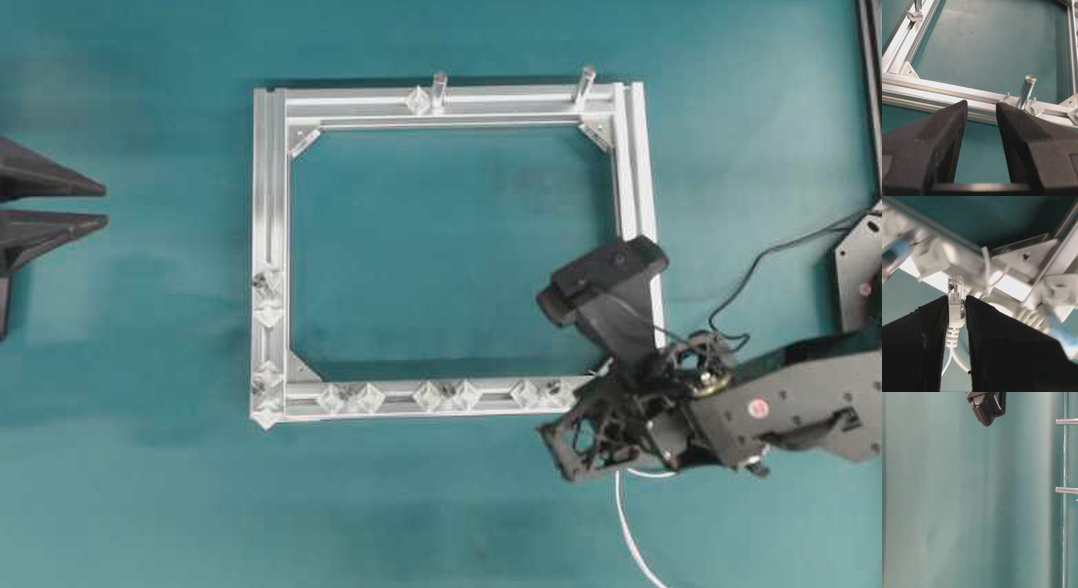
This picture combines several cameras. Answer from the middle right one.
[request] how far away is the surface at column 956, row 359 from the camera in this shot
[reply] 24.0 centimetres
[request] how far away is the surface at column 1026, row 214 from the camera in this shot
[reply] 20.7 centimetres
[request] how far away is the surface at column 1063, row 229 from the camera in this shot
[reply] 19.6 centimetres
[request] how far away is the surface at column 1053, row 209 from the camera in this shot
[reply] 20.6 centimetres
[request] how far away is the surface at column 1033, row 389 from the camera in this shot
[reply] 7.0 centimetres
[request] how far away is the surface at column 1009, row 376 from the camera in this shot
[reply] 7.3 centimetres
